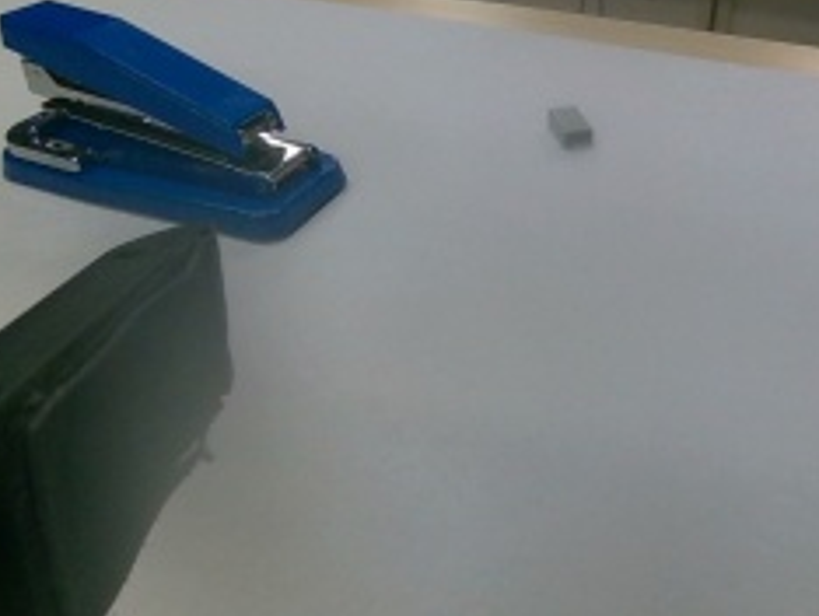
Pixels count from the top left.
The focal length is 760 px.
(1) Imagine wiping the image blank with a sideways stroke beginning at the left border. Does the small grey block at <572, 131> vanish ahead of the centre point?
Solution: no
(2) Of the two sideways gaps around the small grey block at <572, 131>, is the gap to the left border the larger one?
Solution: yes
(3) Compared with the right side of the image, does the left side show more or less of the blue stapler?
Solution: more
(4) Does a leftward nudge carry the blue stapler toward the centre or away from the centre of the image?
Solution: away from the centre
